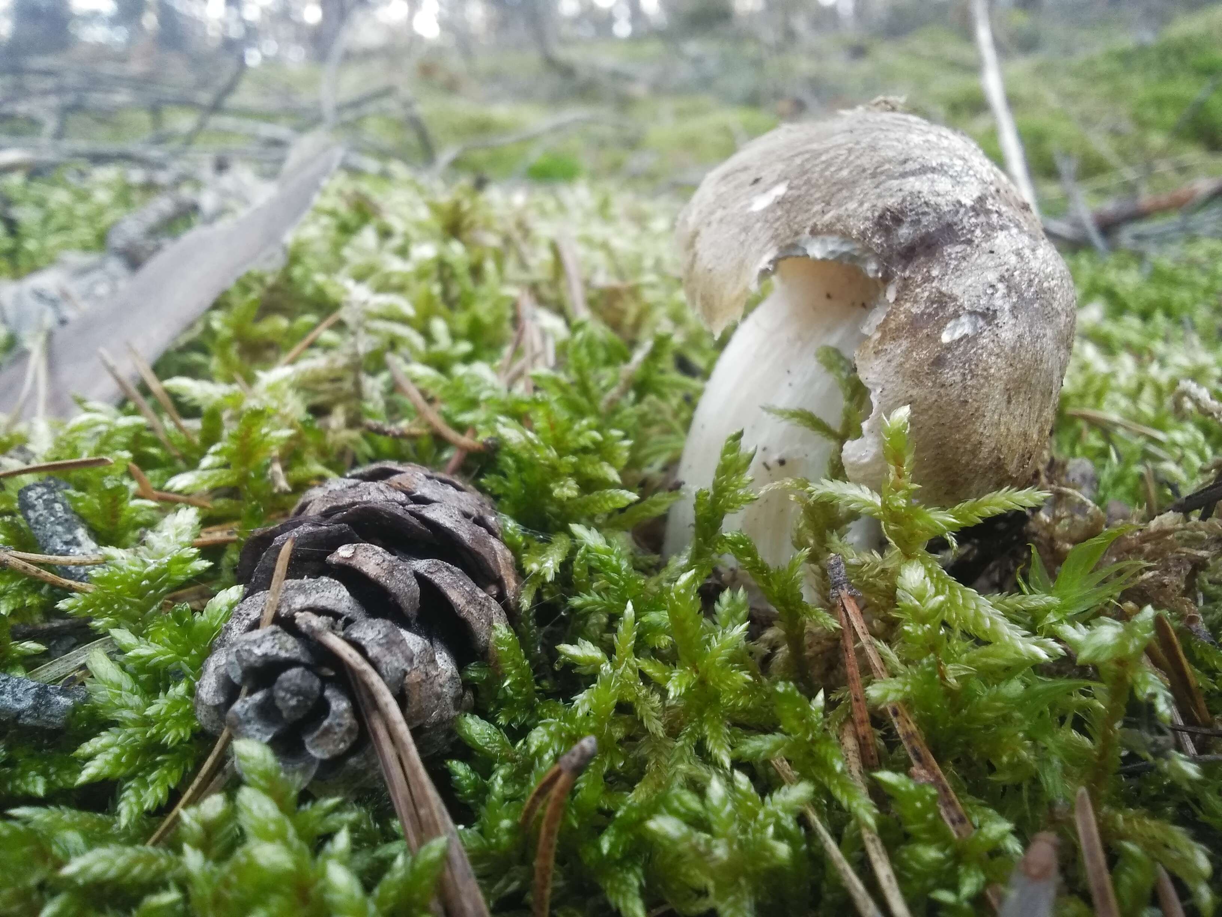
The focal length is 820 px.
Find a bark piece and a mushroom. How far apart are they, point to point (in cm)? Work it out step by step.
Bark piece: pixel (55, 523), depth ≈ 11.7 cm
Mushroom: pixel (879, 301), depth ≈ 11.0 cm
Difference in the image plane ≈ 11.9 cm
Depth difference = 11.7 - 11.0 = 0.7 cm
Total distance = √(difference in the image plane² + depth difference²) = √(11.9² + 0.7²) = 11.9 cm
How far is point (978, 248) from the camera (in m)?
0.105
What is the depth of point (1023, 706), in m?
0.093
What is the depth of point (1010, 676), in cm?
9.7
